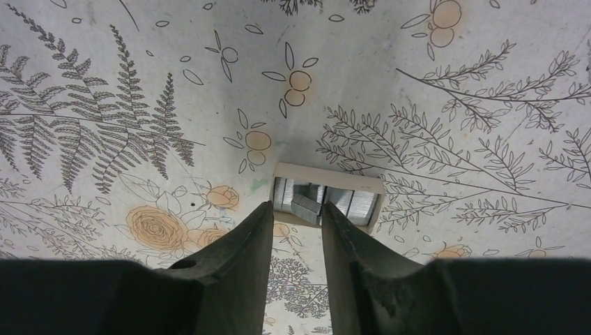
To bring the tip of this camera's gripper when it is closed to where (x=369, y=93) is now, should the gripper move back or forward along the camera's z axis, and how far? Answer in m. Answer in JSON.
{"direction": "back", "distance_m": 0.019}

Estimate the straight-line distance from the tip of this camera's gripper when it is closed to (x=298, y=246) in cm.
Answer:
5.0

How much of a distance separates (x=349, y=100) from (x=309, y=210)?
5.7 cm

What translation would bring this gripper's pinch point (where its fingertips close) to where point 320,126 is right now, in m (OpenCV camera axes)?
(0.011, -0.039, -0.008)

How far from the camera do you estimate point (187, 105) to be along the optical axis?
0.142 metres

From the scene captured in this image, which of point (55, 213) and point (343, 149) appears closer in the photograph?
point (343, 149)

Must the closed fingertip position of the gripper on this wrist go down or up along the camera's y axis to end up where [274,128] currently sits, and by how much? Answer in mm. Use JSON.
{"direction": "up", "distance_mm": 38}

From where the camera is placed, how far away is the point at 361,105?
0.134 metres

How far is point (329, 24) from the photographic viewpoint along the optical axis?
117 millimetres

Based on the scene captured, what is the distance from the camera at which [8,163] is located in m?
0.174

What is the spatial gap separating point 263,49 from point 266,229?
0.241ft

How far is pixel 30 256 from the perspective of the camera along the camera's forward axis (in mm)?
224

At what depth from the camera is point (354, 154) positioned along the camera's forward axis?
0.148 m

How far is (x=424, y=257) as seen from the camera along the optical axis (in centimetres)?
18.4

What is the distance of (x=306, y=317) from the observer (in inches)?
9.21

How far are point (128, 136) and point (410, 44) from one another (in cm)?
14.1

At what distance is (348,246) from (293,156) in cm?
7.3

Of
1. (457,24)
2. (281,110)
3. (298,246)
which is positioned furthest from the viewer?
(298,246)

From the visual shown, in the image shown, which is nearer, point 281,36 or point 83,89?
point 281,36

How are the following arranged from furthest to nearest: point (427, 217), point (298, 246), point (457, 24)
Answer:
1. point (298, 246)
2. point (427, 217)
3. point (457, 24)

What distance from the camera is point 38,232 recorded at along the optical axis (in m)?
0.206

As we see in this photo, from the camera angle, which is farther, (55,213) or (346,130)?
(55,213)

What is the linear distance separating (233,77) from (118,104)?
61 mm

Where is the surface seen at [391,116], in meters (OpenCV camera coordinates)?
(0.042, -0.024, 0.136)

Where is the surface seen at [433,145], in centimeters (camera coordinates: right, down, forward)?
(6.4, -1.2, 14.2)

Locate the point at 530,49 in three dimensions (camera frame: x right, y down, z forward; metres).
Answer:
(0.090, -0.047, 0.115)

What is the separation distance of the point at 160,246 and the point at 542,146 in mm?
224
